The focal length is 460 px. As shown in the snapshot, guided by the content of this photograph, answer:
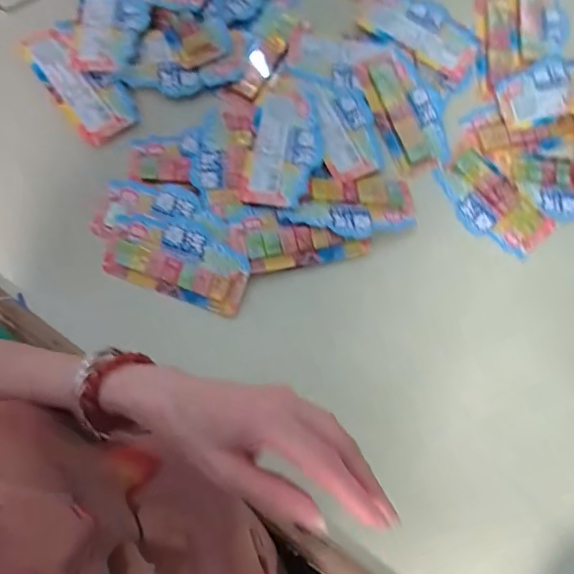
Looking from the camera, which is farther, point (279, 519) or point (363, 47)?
point (363, 47)

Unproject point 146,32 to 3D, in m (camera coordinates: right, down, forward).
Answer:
(-0.158, -0.284, 0.577)

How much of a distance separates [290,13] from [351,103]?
142mm

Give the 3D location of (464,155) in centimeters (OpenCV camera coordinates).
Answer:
(20.6, -14.9, 54.9)

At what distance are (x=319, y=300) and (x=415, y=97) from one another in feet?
0.852

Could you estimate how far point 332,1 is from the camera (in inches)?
23.58

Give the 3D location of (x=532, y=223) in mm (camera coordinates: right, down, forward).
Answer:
(283, -71, 534)

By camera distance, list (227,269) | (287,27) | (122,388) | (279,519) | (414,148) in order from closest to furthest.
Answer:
(122,388) < (279,519) < (227,269) < (414,148) < (287,27)

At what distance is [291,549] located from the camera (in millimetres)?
423

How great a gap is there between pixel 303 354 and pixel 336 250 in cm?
13.9

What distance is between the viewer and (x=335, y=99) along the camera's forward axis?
55.4 cm

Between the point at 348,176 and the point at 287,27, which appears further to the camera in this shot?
the point at 287,27

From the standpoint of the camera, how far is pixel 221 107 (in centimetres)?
55.3

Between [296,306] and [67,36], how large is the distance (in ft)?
1.312

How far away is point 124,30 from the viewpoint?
572 mm

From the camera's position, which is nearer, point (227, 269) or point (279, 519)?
point (279, 519)

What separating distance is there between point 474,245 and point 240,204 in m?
0.264

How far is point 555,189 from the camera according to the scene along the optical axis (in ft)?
1.774

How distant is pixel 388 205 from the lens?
20.16 inches

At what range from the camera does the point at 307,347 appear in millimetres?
561

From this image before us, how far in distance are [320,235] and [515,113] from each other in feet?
0.914

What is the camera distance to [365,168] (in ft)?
1.755

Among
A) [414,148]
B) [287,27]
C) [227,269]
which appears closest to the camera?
[227,269]
